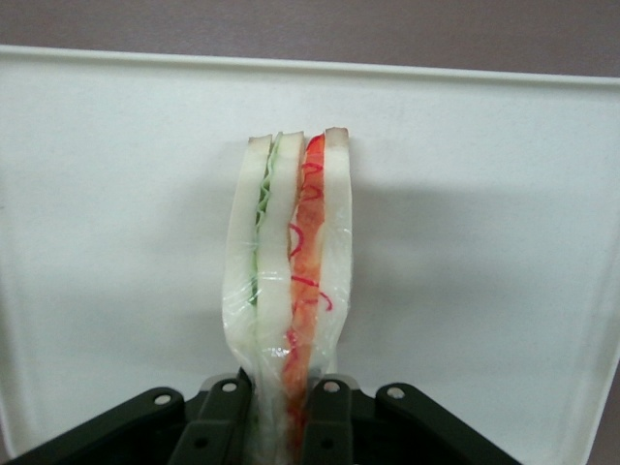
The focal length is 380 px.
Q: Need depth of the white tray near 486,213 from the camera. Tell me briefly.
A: It's 0.210 meters away.
